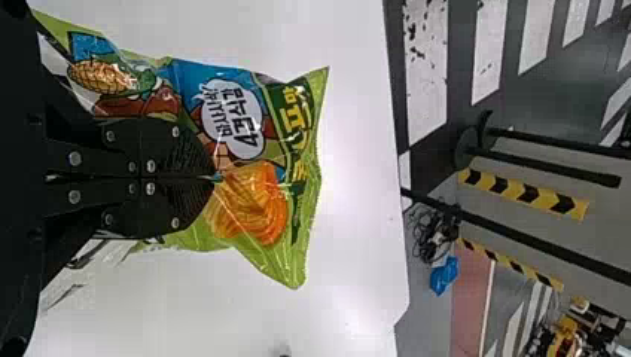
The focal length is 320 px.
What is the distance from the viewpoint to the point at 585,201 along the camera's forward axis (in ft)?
6.217

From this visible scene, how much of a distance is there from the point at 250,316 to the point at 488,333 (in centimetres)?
507.2

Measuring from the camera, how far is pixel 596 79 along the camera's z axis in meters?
4.196

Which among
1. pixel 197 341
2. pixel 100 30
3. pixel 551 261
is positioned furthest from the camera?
pixel 551 261

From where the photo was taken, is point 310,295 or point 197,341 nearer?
point 197,341

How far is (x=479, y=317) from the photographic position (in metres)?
3.955

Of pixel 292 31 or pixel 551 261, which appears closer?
pixel 292 31

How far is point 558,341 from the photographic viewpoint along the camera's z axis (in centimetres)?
684.3

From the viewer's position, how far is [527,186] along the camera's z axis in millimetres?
2104

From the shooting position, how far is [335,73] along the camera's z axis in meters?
0.445

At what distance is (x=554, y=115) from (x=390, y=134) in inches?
154.51

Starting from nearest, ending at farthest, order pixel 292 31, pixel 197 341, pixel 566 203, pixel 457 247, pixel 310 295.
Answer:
pixel 292 31 → pixel 197 341 → pixel 310 295 → pixel 566 203 → pixel 457 247

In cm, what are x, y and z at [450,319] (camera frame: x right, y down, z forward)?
(138.4, 146.7, 330.2)

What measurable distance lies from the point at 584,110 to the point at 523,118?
2132 mm

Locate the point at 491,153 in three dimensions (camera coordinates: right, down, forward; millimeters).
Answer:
(1193, -156, 2176)

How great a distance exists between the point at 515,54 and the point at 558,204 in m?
1.252

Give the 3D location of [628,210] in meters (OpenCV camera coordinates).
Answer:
(1.784, 0.192, 1.826)

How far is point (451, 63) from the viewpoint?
1.966m

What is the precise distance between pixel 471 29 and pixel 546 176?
3.569 feet

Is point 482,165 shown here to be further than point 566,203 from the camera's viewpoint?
Yes

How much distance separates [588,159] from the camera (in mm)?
2378

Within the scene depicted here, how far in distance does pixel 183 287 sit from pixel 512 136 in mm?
2653

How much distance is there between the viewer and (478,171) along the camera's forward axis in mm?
2359
